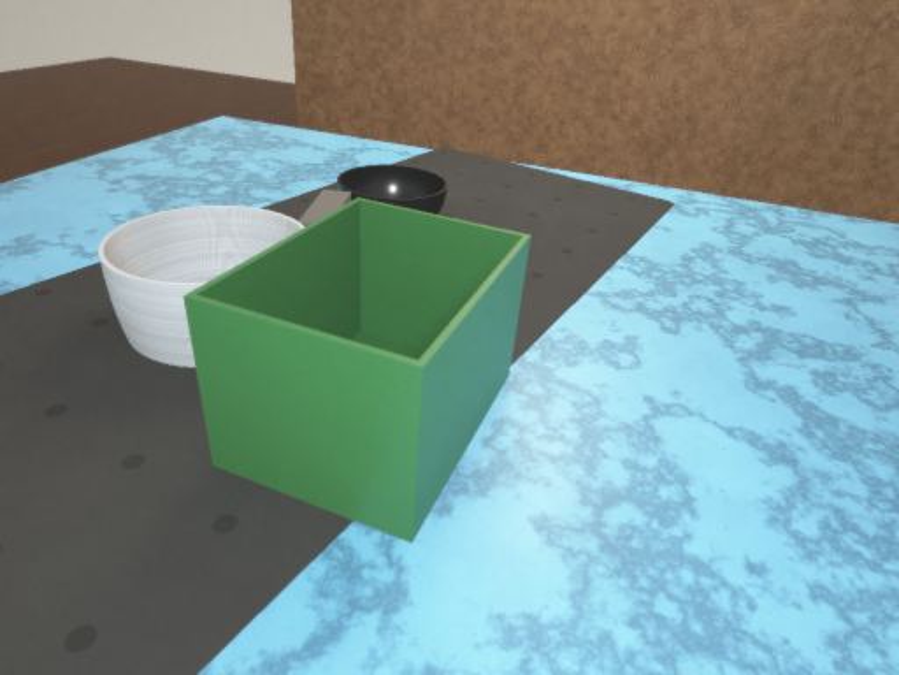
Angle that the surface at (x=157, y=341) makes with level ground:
83°
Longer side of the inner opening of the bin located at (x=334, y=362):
0.113 m
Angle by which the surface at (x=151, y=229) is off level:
89°
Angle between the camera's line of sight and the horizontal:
32°
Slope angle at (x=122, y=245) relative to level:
89°
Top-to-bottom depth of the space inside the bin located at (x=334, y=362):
0.075 m
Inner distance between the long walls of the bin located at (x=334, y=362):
0.083 m
